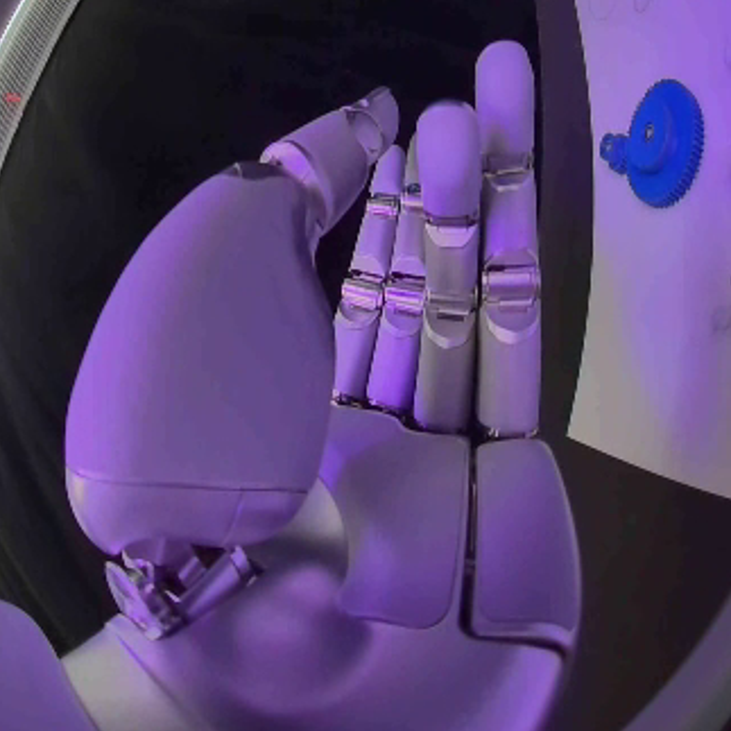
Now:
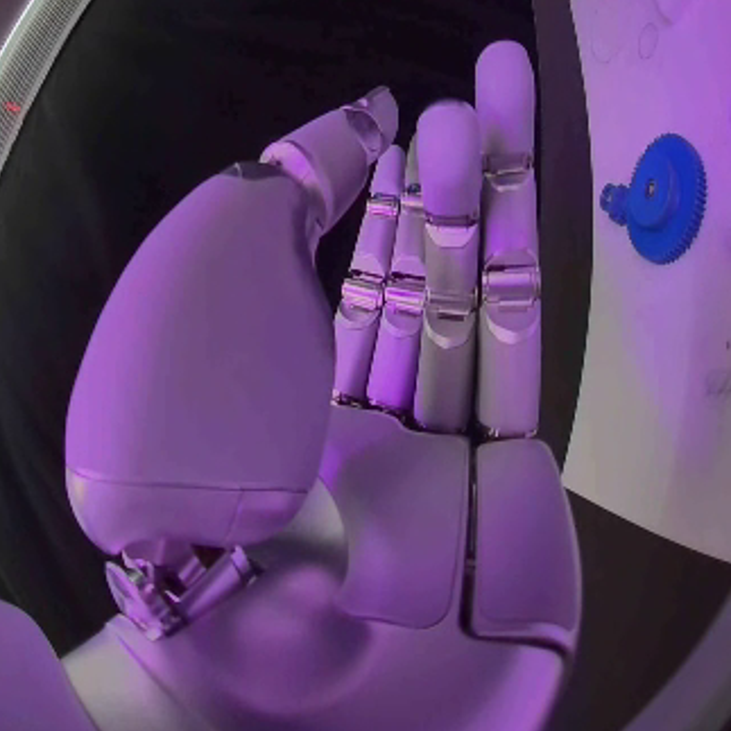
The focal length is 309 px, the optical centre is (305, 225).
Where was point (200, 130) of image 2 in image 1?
[202, 107]
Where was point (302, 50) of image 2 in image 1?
[301, 25]
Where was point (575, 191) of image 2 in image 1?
[576, 149]
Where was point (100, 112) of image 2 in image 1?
[101, 96]
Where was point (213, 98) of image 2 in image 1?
[214, 75]
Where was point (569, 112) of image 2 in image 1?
[568, 73]
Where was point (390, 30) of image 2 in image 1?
[389, 2]
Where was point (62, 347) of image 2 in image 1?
[70, 331]
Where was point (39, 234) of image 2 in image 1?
[44, 221]
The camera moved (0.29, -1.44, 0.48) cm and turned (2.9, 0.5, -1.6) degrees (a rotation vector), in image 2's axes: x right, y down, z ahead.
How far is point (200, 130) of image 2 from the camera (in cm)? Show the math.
Same point in image 1: (202, 107)
Lens distortion: too large to triangulate
Estimated depth ≈ 69.0 cm
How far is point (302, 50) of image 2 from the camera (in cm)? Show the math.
Same point in image 1: (301, 25)
Lens distortion: too large to triangulate
Estimated depth ≈ 68.8 cm
